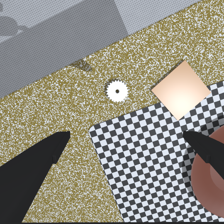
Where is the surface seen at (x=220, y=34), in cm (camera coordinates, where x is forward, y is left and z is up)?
(31.5, -16.8, 12.0)

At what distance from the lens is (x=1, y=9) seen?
3.580 ft

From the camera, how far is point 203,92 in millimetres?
327

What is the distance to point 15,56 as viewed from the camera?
3.755ft

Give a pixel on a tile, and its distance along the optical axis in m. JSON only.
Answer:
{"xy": [180, 90], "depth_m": 0.326}

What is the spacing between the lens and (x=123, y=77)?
1.069 ft

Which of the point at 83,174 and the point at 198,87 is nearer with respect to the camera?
the point at 198,87

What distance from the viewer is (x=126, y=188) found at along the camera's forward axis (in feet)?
1.20

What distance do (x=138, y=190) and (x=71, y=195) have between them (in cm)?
12.2

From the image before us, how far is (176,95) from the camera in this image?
0.33 metres

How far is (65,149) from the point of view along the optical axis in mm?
350

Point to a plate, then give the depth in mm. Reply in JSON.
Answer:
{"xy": [213, 183], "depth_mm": 363}

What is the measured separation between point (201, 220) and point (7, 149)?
37.8 cm

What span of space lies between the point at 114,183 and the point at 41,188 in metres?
0.13

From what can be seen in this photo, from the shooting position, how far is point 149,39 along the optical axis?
12.36 inches

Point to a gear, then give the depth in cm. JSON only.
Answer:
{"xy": [118, 94], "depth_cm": 32.0}

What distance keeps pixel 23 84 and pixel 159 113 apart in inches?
41.01

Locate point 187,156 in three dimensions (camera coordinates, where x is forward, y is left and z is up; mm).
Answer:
(355, -132, -78)
